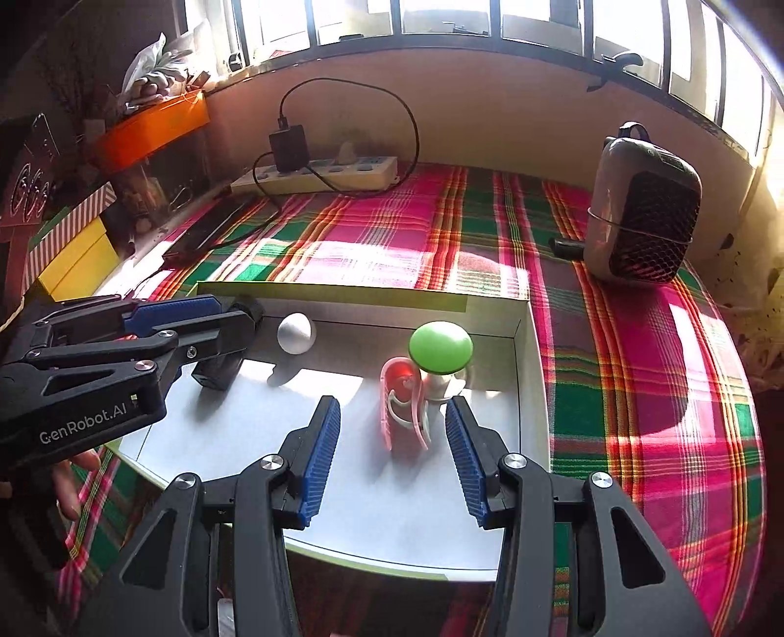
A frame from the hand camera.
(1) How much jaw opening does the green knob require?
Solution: 33 millimetres
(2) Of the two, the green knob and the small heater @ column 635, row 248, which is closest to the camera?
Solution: the green knob
